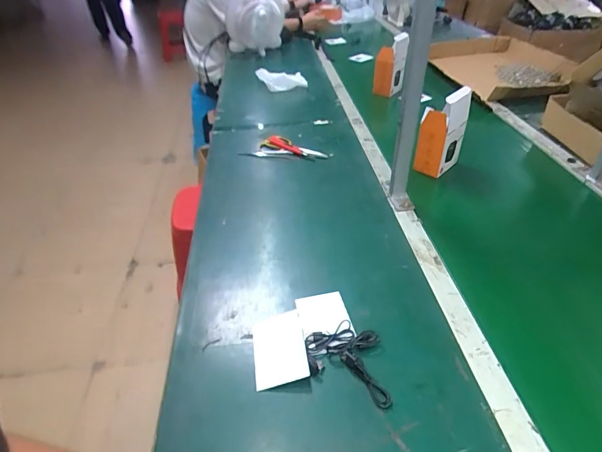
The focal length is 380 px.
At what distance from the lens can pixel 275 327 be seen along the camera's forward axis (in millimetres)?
540

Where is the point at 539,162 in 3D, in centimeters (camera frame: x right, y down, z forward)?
(56.9, -15.2, 91.7)

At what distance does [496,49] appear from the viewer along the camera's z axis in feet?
4.654

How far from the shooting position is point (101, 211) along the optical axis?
1.818 meters

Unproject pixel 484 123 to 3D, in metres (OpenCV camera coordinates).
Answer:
(0.532, -0.297, 1.113)

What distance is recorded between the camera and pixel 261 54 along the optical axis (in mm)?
1523

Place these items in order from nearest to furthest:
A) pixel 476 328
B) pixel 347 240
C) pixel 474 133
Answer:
1. pixel 476 328
2. pixel 347 240
3. pixel 474 133

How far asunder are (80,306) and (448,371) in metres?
1.484

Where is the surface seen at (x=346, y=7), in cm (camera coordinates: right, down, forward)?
(23.4, -112.1, 197.2)

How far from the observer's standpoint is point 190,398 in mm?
469

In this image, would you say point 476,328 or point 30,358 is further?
point 30,358

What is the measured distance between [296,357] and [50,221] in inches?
71.27

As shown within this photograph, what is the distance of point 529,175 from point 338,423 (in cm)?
78.3

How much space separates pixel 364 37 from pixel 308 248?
5.664ft

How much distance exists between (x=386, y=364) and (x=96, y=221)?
1709 mm

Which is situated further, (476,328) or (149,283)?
(149,283)

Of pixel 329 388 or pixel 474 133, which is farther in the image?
pixel 474 133

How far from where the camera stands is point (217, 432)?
0.440m

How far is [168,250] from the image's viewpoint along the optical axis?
169.2 centimetres

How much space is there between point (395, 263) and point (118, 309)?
1255mm

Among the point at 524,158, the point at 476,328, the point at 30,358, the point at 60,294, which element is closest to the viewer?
the point at 476,328

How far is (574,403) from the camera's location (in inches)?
33.15

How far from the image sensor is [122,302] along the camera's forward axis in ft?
4.991
